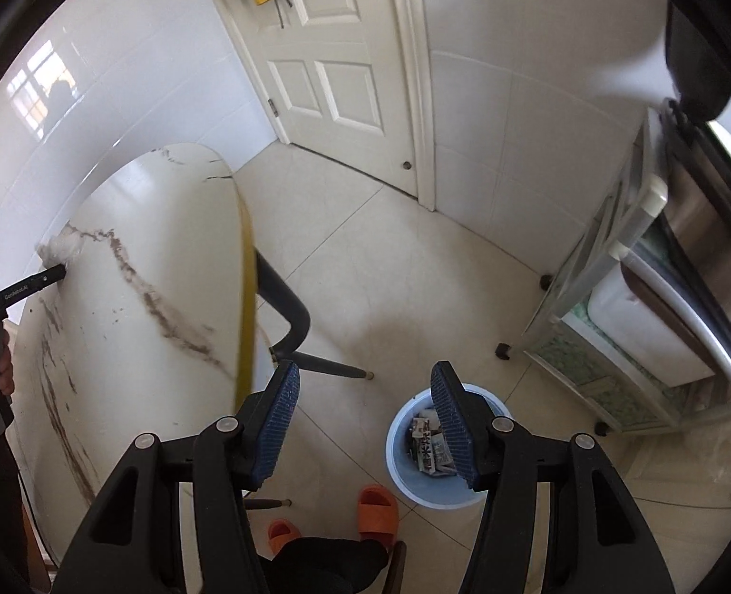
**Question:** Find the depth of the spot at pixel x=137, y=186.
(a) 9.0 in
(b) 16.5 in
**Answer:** (a) 9.0 in

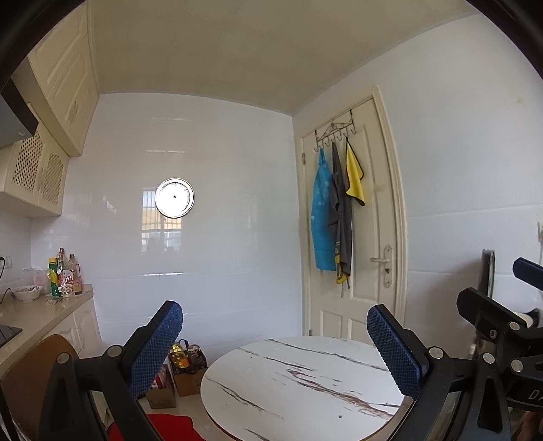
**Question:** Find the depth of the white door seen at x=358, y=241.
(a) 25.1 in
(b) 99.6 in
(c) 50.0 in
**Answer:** (c) 50.0 in

